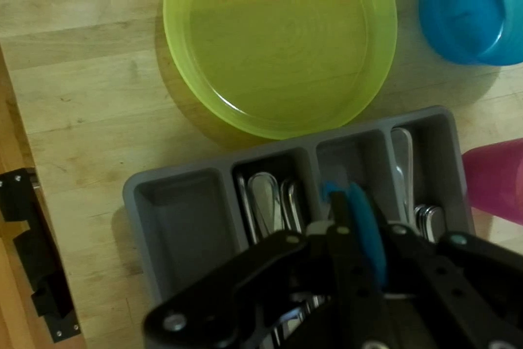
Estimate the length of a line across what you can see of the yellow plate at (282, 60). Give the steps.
True span ≈ 16.8 cm
Edges: (178, 69), (388, 69)
Apparent span = 388 - 178 = 210 px
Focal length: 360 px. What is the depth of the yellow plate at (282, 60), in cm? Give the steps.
Depth = focal length * true span / apparent span = 360 * 16.8 / 210 = 28.8 cm
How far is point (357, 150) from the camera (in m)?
0.311
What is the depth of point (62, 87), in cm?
26.6
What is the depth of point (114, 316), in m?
0.285
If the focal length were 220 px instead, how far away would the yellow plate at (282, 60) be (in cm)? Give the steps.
Depth = focal length * true span / apparent span = 220 * 16.8 / 210 = 17.6 cm
